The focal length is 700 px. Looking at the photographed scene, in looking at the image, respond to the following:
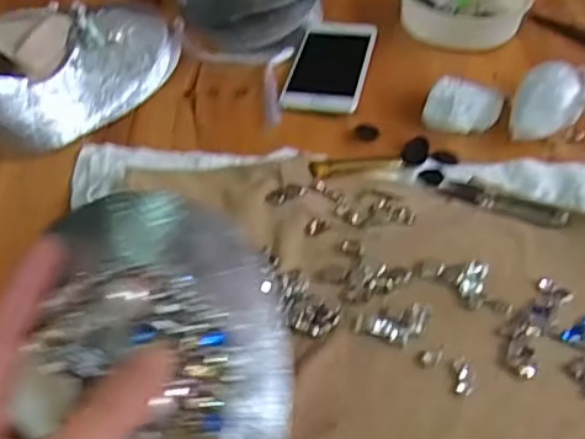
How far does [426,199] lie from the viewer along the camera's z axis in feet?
1.909

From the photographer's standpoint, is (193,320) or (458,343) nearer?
(193,320)

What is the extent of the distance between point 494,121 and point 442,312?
24.8 centimetres

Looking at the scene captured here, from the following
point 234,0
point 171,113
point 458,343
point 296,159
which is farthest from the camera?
point 234,0

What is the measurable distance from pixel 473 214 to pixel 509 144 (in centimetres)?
12.0

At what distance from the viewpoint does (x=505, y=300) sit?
51.4cm

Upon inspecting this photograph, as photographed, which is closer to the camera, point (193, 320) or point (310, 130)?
point (193, 320)

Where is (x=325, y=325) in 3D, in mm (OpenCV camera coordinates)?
(23, 74, 491)

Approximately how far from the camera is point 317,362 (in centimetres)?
46.8

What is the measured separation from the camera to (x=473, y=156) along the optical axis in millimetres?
639

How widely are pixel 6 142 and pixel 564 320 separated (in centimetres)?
47.2

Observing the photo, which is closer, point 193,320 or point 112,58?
point 193,320

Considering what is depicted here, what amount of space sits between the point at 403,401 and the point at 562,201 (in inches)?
9.61

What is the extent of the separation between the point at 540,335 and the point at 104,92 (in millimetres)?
434

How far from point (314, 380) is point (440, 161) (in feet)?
0.850

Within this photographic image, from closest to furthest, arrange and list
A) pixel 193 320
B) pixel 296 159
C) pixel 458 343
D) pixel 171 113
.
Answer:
pixel 193 320 → pixel 458 343 → pixel 296 159 → pixel 171 113

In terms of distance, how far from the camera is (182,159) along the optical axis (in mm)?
620

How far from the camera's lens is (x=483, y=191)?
1.942 feet

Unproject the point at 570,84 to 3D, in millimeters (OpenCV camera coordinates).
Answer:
(257, -125, 648)

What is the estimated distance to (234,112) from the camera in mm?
677

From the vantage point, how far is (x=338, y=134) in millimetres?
657

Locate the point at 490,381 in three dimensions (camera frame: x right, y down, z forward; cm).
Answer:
(13.1, 10.7, 46.3)

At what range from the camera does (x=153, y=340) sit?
0.266m
